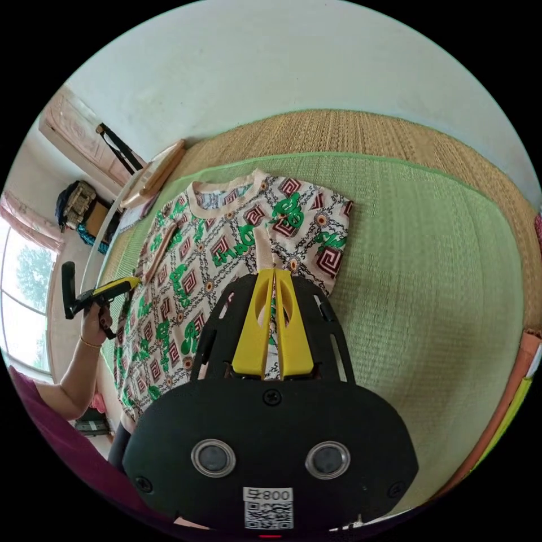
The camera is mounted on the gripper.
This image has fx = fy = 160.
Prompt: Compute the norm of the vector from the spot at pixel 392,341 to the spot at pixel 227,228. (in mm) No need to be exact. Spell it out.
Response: Three hundred thirty millimetres

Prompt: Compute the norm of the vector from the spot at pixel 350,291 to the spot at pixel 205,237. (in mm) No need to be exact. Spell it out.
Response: Two hundred ninety-three millimetres

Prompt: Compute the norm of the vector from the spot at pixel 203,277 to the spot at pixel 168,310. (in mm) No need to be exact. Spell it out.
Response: One hundred fourteen millimetres

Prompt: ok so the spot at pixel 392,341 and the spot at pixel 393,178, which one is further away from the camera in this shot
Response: The spot at pixel 393,178

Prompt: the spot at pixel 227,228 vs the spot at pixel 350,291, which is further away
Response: The spot at pixel 227,228

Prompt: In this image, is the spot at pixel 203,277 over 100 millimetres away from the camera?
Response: Yes

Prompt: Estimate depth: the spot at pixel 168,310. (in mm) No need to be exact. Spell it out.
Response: Two hundred eighty-five millimetres

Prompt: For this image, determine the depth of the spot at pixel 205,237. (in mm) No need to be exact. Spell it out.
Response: Three hundred twelve millimetres

